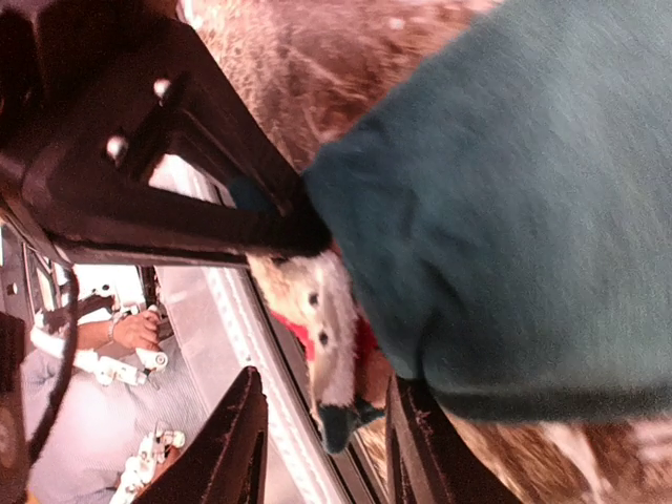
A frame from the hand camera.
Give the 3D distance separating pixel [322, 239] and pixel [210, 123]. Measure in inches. 1.8 in
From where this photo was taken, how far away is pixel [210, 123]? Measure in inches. 3.6 in
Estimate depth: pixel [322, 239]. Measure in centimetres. 10.2 cm
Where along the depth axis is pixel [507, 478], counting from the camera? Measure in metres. 0.077 m
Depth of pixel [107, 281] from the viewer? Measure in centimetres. 82.1 cm
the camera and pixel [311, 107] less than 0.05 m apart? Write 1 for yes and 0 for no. 0
